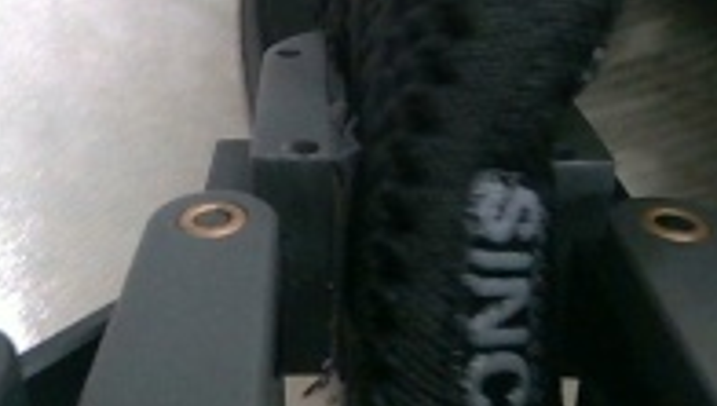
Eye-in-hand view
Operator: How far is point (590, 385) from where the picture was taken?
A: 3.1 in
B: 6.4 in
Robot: A
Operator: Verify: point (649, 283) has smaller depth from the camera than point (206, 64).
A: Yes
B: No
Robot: A
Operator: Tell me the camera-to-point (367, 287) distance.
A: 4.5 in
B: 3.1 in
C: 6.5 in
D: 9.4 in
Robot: B
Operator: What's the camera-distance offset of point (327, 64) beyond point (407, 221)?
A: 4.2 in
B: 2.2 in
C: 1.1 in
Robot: C
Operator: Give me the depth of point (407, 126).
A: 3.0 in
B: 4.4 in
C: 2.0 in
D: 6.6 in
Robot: A
